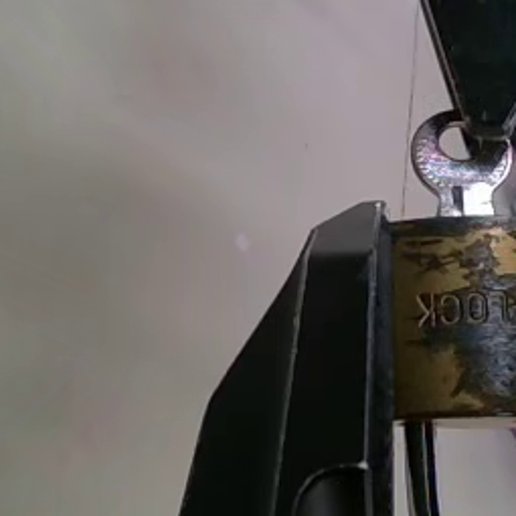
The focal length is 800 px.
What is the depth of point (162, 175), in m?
0.212
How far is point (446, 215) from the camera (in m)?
0.104
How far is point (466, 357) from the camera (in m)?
0.090
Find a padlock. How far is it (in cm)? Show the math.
Position in the image: (488, 345)
Opposite edges: (486, 217), (486, 417)
Size in pixels = 417 - 217 = 200 px
Real size ≈ 2.3 cm
Distance = focal length × real size / size in pixels = 800 × 2.3 / 200 = 9.2 cm
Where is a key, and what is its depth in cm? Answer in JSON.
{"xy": [460, 168], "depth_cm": 10.4}
